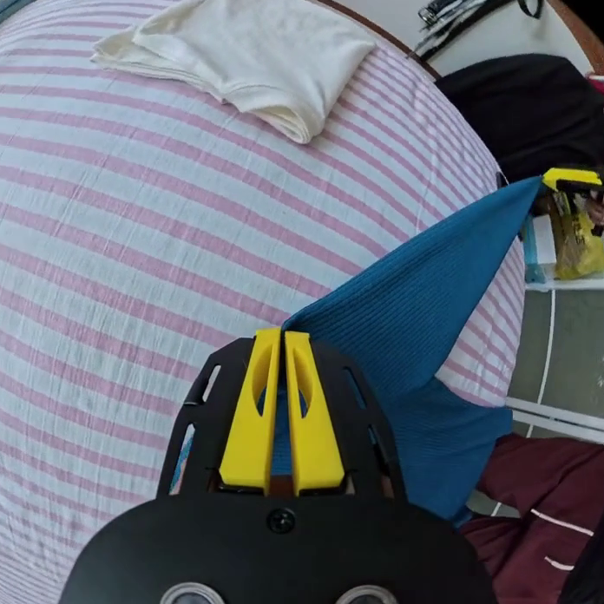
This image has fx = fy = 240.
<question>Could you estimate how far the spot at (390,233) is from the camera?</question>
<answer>It's about 34.9 cm away.</answer>
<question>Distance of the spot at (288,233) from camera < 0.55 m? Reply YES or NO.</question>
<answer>YES.</answer>
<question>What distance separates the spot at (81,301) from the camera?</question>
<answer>I'd say 18.2 cm.</answer>
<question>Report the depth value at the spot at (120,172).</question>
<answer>That's 20.1 cm.</answer>
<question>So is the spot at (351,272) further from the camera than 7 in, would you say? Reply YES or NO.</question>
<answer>YES.</answer>
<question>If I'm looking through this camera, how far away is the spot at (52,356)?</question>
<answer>I'd say 16.2 cm.</answer>
